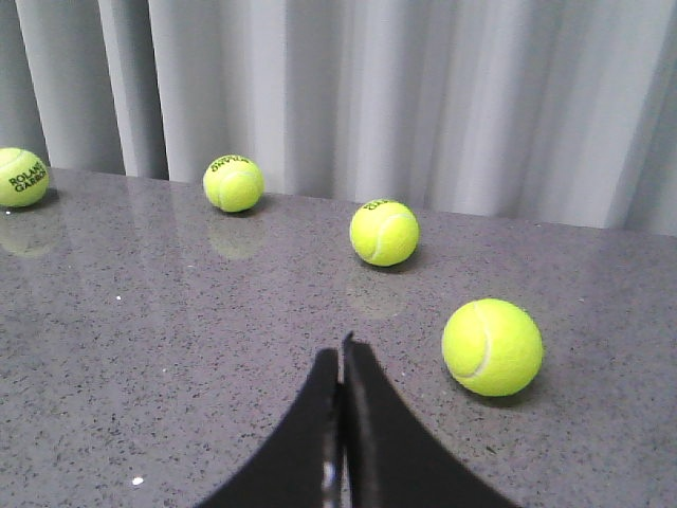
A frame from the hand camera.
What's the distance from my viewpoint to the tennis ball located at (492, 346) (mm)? It's about 344 mm away.
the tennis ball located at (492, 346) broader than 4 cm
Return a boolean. true
